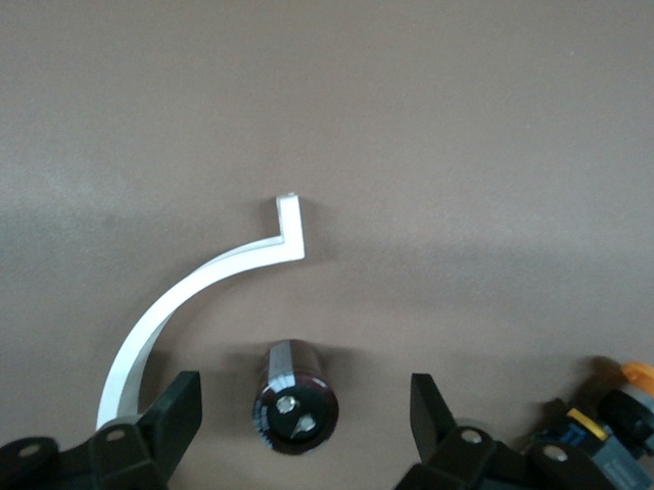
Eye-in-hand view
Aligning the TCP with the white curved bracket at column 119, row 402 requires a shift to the left.
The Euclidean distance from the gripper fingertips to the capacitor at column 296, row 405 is 3.0 centimetres.
